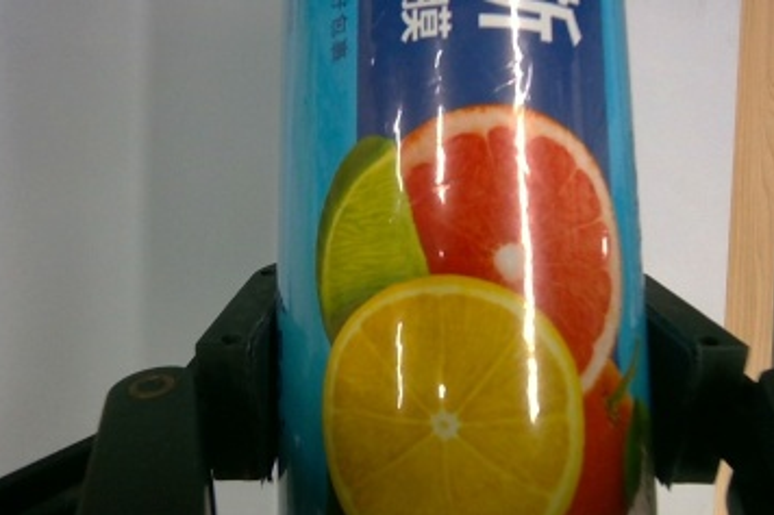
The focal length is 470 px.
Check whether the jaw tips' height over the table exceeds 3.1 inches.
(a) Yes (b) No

a

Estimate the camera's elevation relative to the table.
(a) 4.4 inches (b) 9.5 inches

b

